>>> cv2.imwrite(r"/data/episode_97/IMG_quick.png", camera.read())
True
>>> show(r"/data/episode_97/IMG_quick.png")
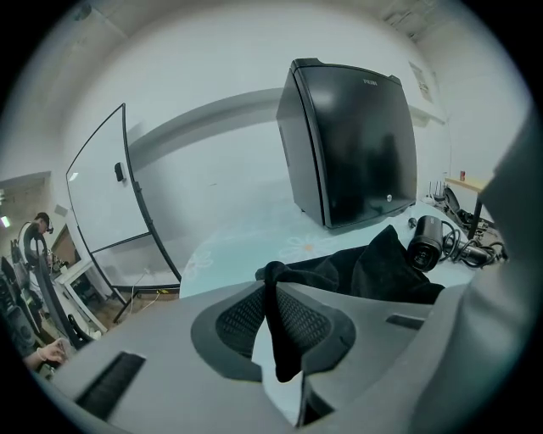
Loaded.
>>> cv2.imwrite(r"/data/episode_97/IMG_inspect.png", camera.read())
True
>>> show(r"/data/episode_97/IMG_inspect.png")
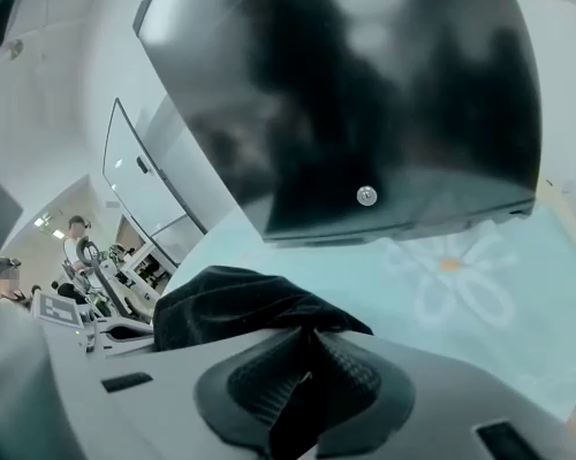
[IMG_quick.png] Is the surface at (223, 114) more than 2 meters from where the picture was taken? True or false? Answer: False.
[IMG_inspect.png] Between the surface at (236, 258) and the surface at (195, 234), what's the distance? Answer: Roughly 1.395 meters.
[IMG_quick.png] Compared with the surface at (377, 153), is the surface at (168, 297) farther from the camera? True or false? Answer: True.
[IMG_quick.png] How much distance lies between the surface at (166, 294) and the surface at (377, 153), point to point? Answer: The distance is about 2.103 meters.
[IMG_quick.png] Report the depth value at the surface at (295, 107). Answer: About 0.295 meters from the camera.
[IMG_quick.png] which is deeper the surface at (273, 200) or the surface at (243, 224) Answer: My answer is the surface at (273, 200).
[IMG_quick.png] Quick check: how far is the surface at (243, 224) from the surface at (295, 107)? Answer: ~0.529 meters
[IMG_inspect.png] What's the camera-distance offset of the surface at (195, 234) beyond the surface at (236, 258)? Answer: Approximately 1.168 meters.
